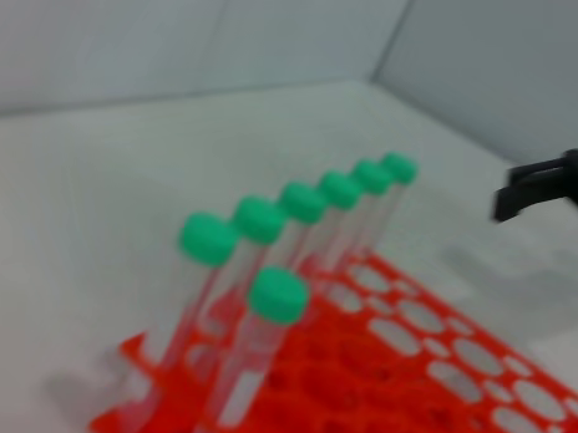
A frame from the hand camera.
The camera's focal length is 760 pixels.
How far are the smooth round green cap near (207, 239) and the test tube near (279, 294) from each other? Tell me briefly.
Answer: Looks like 0.033 meters.
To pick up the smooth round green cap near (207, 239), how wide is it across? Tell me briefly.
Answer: About 0.019 meters across.
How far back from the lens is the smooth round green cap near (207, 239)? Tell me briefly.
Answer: 0.262 meters, roughly.
